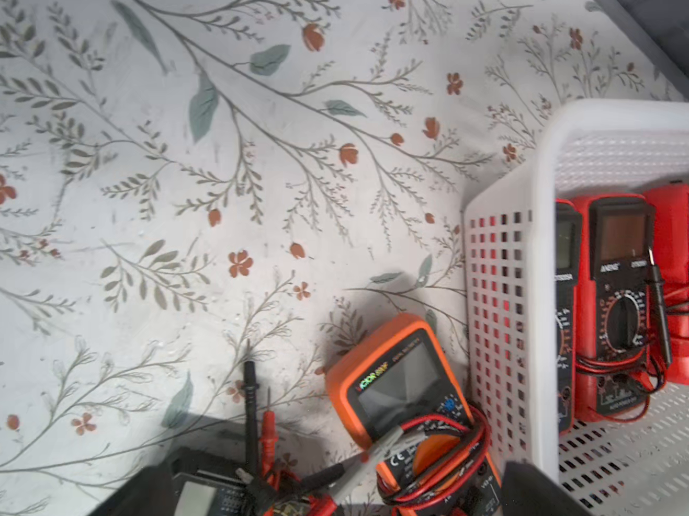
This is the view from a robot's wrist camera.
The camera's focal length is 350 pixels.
Should the hand be moved left or right to match up with the orange multimeter at 391,382?
(a) right
(b) left
Answer: (a) right
Figure out the distance from the fingertips to the smooth white plastic basket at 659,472.
(a) 14.8 centimetres
(b) 32.1 centimetres
Answer: (b) 32.1 centimetres
how far in front of the tool tip is the orange multimeter at 391,382, along the approach
(a) 6.8 centimetres
(b) 19.1 centimetres
(c) 11.4 centimetres
(d) 32.1 centimetres
Answer: (c) 11.4 centimetres
